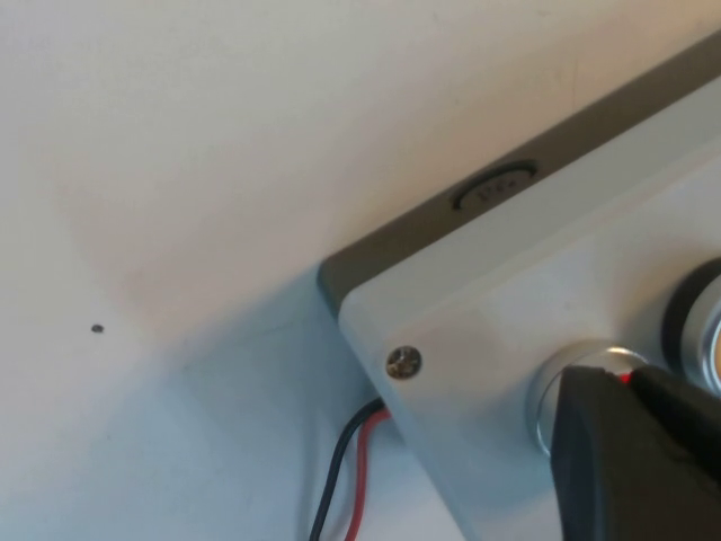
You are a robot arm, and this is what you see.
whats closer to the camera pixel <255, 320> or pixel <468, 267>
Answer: Pixel <468, 267>
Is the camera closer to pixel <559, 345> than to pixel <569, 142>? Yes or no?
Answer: Yes
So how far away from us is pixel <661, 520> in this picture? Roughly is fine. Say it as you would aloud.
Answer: Three inches
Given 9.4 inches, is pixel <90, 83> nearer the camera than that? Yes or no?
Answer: Yes
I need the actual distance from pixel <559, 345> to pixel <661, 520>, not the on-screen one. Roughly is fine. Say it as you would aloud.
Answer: Two inches
